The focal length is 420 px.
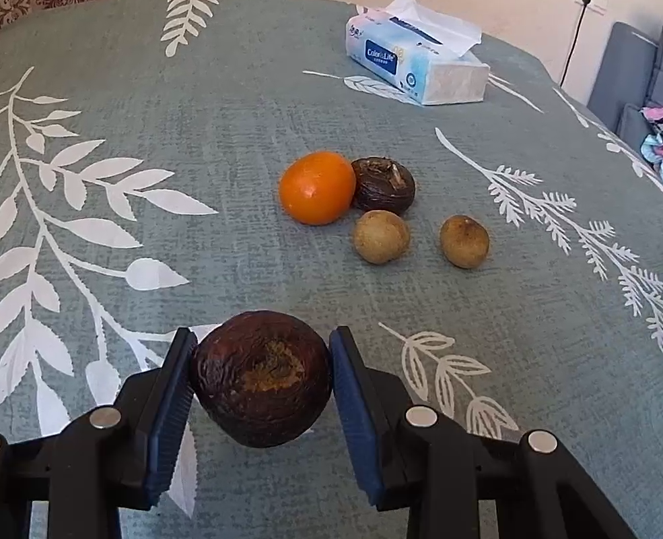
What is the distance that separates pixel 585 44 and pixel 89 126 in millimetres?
1628

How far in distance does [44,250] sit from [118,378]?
8.2 cm

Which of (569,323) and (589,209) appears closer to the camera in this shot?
(569,323)

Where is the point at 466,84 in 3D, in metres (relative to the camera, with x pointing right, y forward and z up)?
(0.132, 0.346, 0.167)

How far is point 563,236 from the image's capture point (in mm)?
254

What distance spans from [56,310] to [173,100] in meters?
0.193

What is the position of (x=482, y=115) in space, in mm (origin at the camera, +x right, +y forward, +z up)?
(144, 348, 137)

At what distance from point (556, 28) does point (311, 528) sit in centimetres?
156.1

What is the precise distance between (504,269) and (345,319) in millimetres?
104

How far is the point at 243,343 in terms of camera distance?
0.339 feet

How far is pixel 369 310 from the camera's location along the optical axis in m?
0.185

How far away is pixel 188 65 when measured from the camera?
0.317 metres

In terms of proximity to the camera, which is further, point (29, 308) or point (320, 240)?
point (320, 240)

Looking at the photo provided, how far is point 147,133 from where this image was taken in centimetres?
23.9

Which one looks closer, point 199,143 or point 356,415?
point 356,415

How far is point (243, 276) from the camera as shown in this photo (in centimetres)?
18.4

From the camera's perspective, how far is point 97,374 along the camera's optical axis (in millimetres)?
135

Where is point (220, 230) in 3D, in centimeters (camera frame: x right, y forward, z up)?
(-5.5, 20.0, 1.9)

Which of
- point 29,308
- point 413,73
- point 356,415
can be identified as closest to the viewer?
point 356,415

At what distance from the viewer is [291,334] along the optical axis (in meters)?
0.110

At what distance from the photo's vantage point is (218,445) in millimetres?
131

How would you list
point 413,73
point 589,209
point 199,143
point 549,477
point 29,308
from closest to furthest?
1. point 549,477
2. point 29,308
3. point 199,143
4. point 589,209
5. point 413,73
